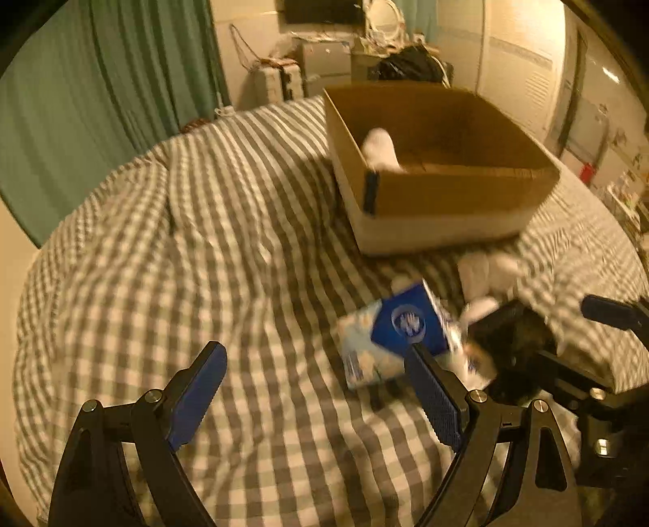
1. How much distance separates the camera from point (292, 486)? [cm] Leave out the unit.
11.3
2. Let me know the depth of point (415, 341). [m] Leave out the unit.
0.142
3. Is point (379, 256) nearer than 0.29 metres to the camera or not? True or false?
true
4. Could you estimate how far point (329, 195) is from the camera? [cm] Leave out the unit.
27.1
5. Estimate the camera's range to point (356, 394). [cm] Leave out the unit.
16.7
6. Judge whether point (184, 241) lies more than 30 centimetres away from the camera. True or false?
false
